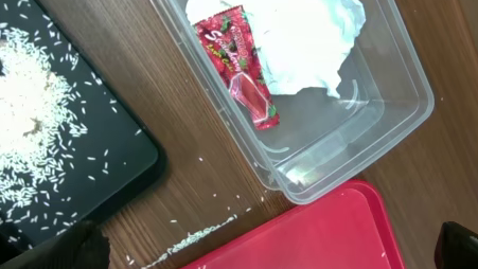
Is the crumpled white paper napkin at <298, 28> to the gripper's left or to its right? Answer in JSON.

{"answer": "right"}

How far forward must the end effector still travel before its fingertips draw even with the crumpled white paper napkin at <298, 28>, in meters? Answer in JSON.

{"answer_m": 0.327}

